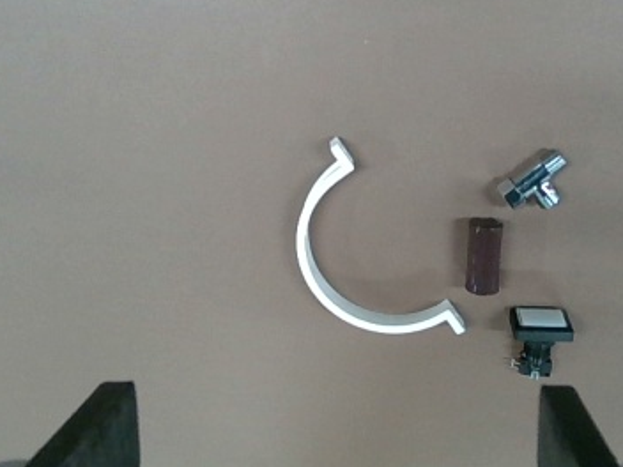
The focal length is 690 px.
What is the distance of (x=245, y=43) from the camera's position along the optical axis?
1.819ft

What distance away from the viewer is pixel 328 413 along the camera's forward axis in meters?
0.660

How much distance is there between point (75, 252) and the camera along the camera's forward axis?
0.634 meters

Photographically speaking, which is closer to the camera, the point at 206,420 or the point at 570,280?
the point at 570,280

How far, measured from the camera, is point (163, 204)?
60.9 centimetres

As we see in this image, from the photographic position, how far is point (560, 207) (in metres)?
0.570

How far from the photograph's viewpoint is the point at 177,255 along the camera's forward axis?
2.047 ft

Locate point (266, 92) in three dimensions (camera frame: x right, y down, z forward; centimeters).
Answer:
(-3.7, -11.7, 56.6)

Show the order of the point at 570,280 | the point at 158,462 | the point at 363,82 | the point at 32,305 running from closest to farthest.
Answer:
the point at 363,82 → the point at 570,280 → the point at 32,305 → the point at 158,462

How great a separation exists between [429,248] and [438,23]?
0.192m

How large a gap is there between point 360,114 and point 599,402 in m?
0.347

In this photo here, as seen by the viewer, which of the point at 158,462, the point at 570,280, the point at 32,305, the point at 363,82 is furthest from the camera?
the point at 158,462

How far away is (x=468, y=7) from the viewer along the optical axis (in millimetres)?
524

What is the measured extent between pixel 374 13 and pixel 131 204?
26.5 centimetres

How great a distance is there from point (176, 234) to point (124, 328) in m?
0.105

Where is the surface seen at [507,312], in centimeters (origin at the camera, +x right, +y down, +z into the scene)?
(17.5, 7.0, 60.7)

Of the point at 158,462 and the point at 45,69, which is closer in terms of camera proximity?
the point at 45,69

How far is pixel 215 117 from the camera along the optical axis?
0.578 meters

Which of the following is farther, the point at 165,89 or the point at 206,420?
the point at 206,420

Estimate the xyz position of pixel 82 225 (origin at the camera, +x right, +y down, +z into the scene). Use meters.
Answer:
(-0.199, -0.009, 0.624)

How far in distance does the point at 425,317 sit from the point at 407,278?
37 mm

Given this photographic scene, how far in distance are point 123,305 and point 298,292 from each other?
0.159 metres

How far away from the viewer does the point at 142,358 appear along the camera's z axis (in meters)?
0.662
